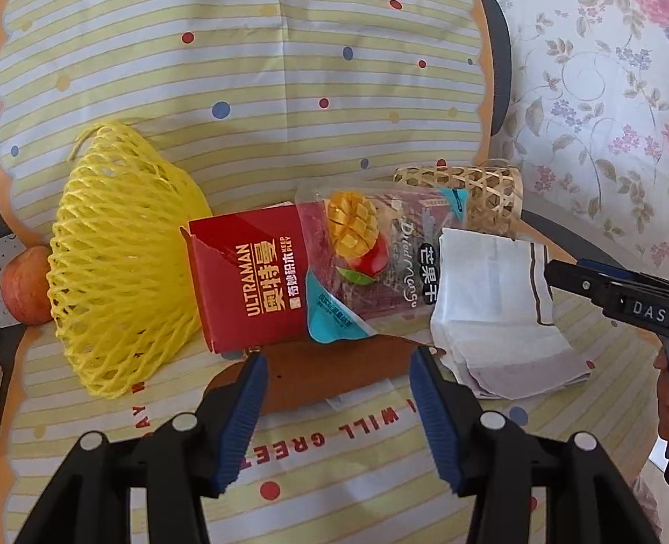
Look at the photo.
Query: From where this photo was taken, how far away is the spot at pixel (155, 344)? Answer in a sentence.
Result: The spot at pixel (155, 344) lies at roughly 18.5 cm from the camera.
Query: The spot at pixel (344, 146) is how far from the camera? Answer in a sentence.
Result: The spot at pixel (344, 146) lies at roughly 32.0 cm from the camera.
Query: What's the straight distance from the spot at pixel (285, 119) over to the spot at pixel (155, 344)? Answer in a sentence.
Result: The distance separating the spot at pixel (285, 119) and the spot at pixel (155, 344) is roughly 21.3 cm.
